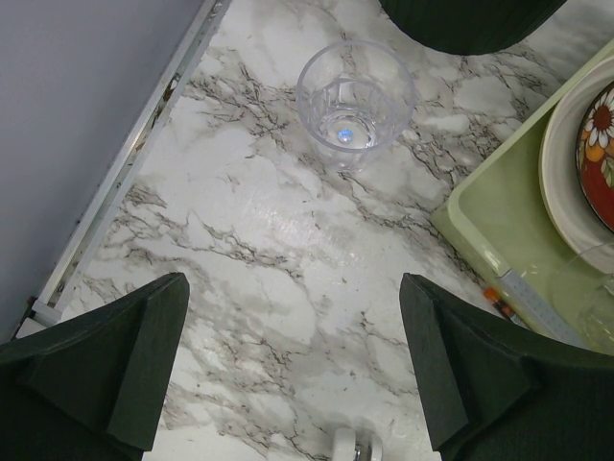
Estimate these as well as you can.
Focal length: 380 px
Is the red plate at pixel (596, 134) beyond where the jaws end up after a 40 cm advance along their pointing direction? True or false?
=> false
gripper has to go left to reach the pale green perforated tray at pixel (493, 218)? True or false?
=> false
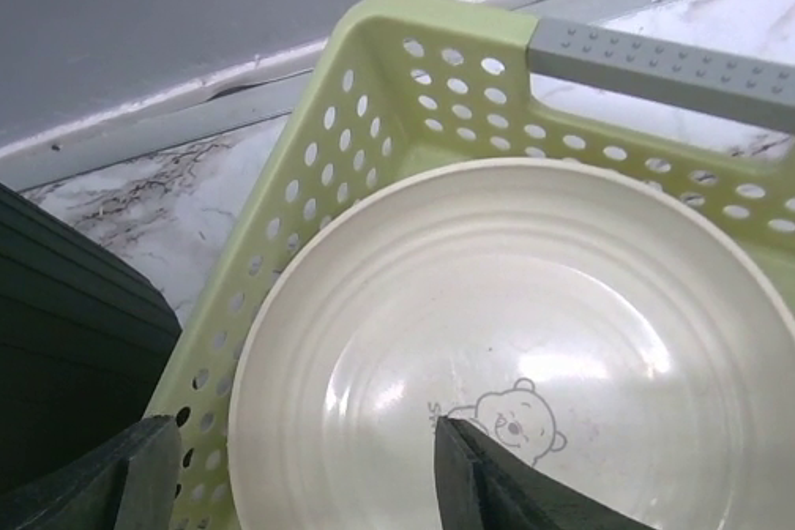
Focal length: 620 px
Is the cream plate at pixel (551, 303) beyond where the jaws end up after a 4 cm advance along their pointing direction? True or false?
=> true
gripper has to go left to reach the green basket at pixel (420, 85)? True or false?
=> false
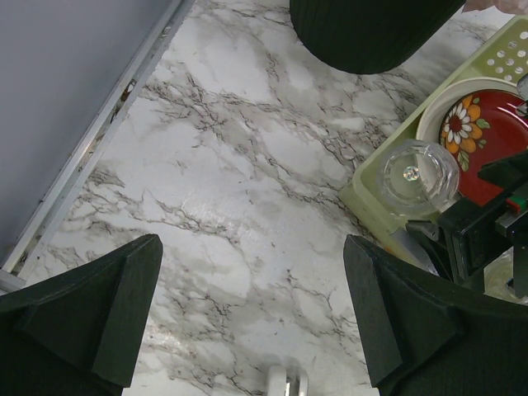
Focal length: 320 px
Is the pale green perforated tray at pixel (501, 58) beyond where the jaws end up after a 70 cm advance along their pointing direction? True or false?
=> false
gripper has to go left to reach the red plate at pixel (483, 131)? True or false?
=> false
